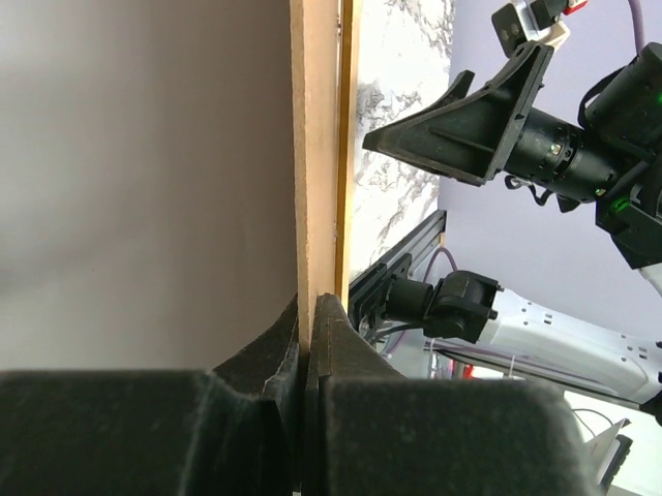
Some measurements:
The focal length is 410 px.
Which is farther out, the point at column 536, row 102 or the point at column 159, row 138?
the point at column 536, row 102

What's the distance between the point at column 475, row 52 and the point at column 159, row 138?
643 millimetres

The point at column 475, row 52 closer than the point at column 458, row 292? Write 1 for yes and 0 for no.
0

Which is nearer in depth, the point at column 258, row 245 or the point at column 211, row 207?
the point at column 211, row 207

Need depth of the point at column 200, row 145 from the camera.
245 millimetres

